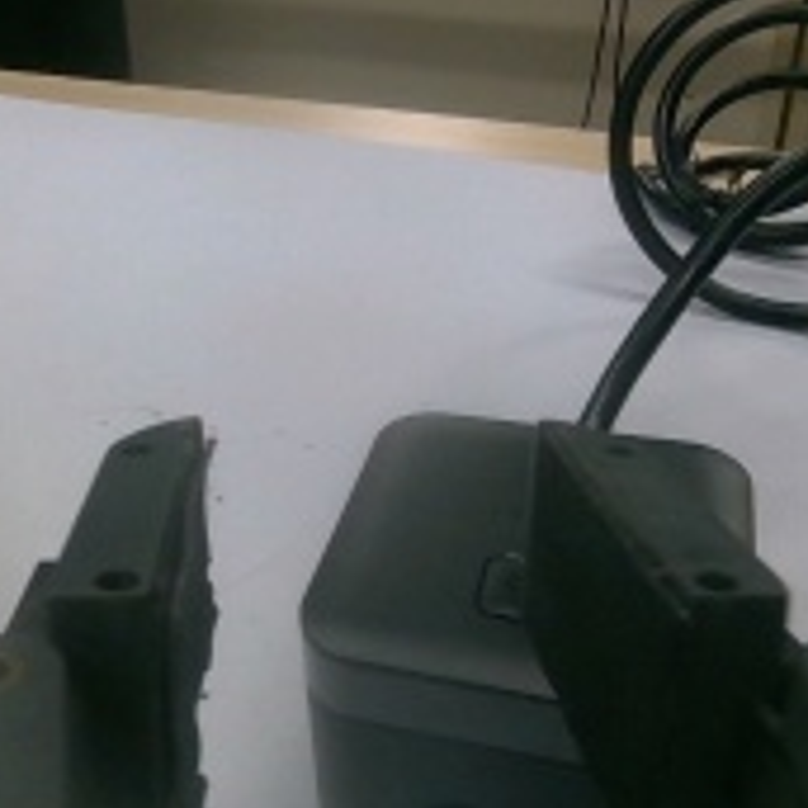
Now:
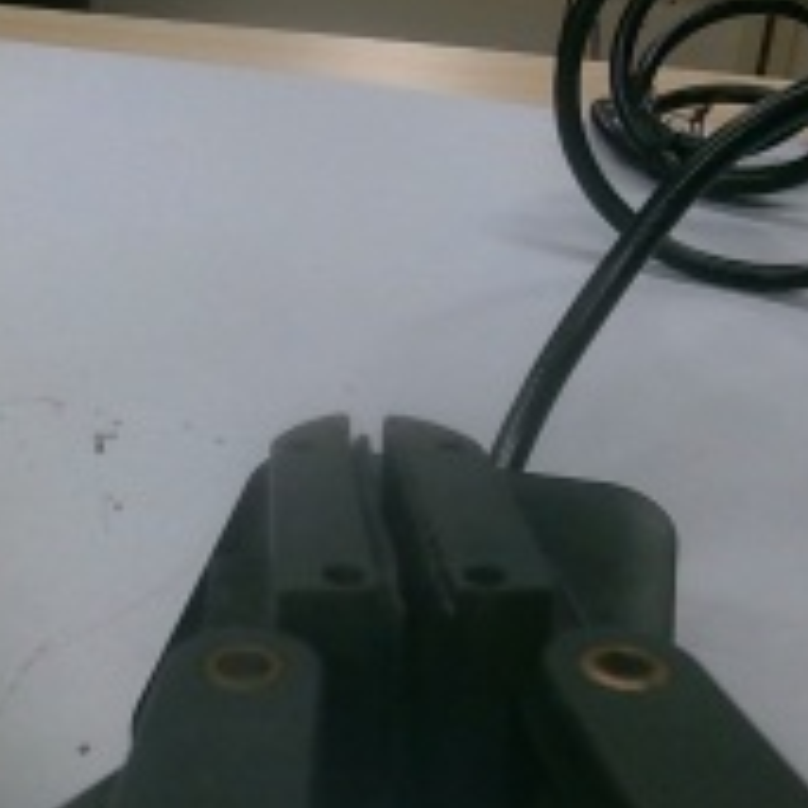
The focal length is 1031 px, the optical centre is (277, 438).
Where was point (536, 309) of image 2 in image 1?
[592, 340]
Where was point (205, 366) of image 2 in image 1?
[291, 383]
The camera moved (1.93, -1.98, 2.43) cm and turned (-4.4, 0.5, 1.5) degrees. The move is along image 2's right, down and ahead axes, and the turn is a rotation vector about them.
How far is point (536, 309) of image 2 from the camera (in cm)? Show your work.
Same point in image 1: (592, 340)
Lens distortion: small
Without the rotation = (592, 340) rotated by (4.4, -0.5, -1.5) degrees = (582, 252)
Disparity in y = 252 − 309 = -57 px
Pixels from centre = 252 − 438 = -186 px
Depth = (focal length × move down − pixels from centre × move ahead) / disparity = (1031 × (-1.98) − (-186) × 2.43) / (-57) = (-2041.38 − (-451.98)) / (-57) = -1589.4 / (-57) = 27.9 cm
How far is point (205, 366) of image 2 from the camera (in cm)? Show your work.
Same point in image 1: (291, 383)
Lens distortion: small
Without the rotation = (291, 383) rotated by (4.4, -0.5, -1.5) degrees = (280, 303)
Disparity in x = 280 − 205 = 75 px
Pixels from centre = 280 − 277 = 3 px
Depth = (focal length × move right − pixels from centre × move ahead) / disparity = (1031 × 1.93 − 3 × 2.43) / 75 = (1989.83 − 7.29) / 75 = 1982.54 / 75 = 26.4 cm
